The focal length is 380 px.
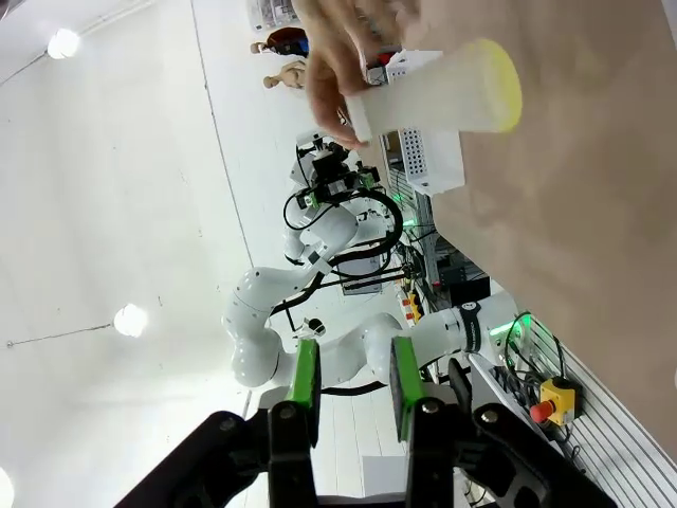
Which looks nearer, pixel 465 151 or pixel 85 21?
pixel 465 151

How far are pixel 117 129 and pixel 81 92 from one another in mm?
770

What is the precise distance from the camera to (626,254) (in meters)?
0.292

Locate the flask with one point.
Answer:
(444, 89)

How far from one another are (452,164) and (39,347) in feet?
15.900

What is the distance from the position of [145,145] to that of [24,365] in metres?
3.048

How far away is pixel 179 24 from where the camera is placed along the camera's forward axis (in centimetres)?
368.1

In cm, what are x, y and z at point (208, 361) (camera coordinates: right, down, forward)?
(-156.5, 119.2, 423.8)

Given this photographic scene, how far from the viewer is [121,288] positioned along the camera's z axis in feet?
14.944

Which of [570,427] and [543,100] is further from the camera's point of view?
[570,427]

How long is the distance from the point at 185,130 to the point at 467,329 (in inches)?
167.50

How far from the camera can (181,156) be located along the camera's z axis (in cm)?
420.2

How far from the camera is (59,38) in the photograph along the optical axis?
3.268 meters

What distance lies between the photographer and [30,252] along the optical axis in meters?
3.508

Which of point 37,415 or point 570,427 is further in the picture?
point 37,415

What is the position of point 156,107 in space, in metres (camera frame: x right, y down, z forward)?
(-2.220, -1.839, 3.961)

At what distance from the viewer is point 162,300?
15.450 feet

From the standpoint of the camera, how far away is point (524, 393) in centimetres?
85.8
